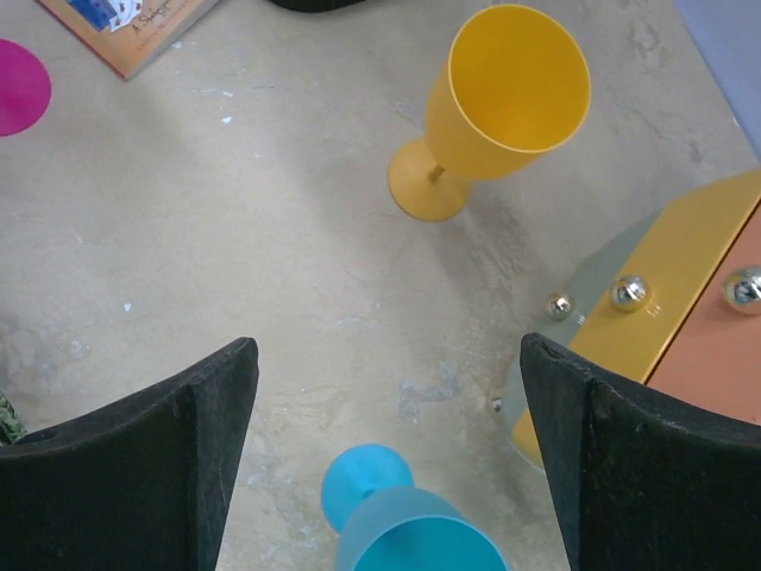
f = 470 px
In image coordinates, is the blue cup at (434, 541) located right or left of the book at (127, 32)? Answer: right
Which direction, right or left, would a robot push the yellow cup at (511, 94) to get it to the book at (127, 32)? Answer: left
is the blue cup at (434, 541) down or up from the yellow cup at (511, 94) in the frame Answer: down
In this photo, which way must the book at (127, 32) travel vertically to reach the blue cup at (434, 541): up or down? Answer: down
